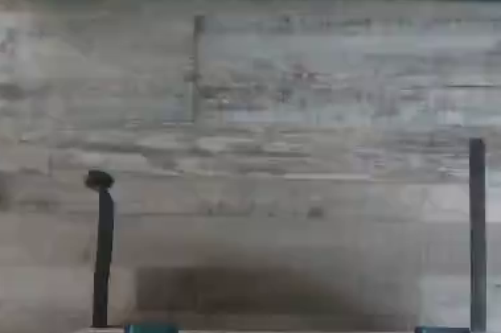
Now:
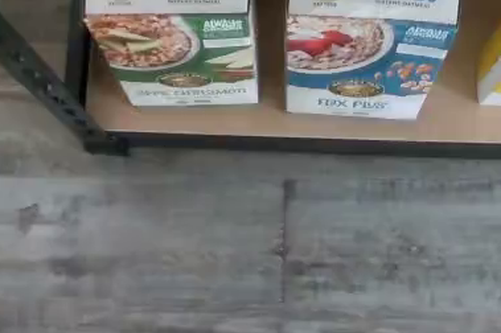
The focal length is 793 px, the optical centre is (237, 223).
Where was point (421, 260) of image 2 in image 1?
[310, 85]
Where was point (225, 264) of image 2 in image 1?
[144, 89]
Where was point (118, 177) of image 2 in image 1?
[49, 13]
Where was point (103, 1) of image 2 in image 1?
out of view
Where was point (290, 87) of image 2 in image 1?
out of view
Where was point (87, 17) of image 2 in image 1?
out of view
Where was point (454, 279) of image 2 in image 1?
[336, 100]
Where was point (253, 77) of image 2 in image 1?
out of view
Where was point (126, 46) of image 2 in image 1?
out of view
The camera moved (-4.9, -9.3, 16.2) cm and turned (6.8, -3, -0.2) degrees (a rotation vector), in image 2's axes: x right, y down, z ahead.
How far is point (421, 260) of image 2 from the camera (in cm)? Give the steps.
Same point in image 1: (310, 85)
Lens distortion: small
Without the rotation = (310, 85) rotated by (-6.8, 3, 0.2) degrees = (351, 180)
Parallax in y = 180 - 260 = -80 px
Pixels from centre = 180 - 223 = -43 px
Depth = (focal length * move down - pixels from centre * move ahead) / parallax = (793 * (-9.3) - (-43) * 16.2) / (-80) = (-7374.9 - (-696.6)) / (-80) = -6678.3 / (-80) = 83.5 cm
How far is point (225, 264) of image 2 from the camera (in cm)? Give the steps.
Same point in image 1: (144, 89)
Lens distortion: small
Without the rotation = (144, 89) rotated by (-6.8, 3, 0.2) degrees = (187, 185)
Parallax in y = 185 - 264 = -79 px
Pixels from centre = 185 - 223 = -38 px
Depth = (focal length * move down - pixels from centre * move ahead) / parallax = (793 * (-9.3) - (-38) * 16.2) / (-79) = (-7374.9 - (-615.6)) / (-79) = -6759.3 / (-79) = 85.6 cm
